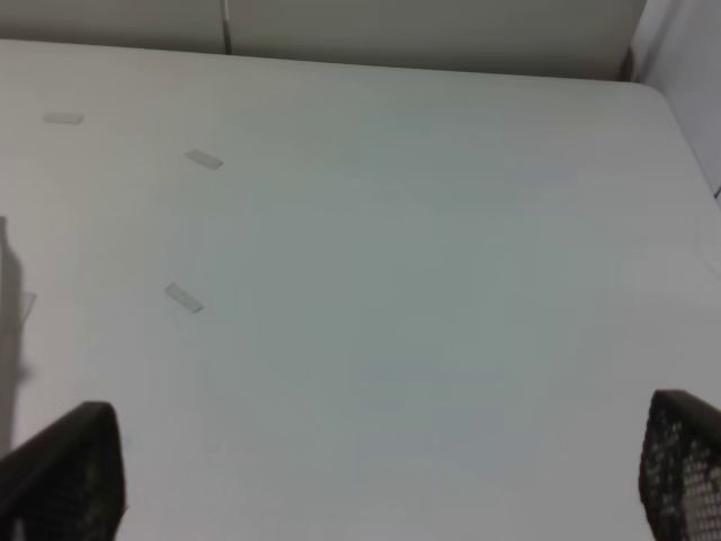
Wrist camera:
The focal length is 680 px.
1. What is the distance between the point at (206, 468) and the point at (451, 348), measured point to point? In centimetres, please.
Approx. 17.0 cm
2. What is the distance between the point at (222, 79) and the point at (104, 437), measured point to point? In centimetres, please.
Approx. 58.2 cm
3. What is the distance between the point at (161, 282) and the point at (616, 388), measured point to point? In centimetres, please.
Approx. 30.8 cm
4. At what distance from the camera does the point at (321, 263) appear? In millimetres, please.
Approx. 498 mm
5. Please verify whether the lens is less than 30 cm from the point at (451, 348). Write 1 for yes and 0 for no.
0
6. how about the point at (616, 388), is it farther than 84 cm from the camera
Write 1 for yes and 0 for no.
0
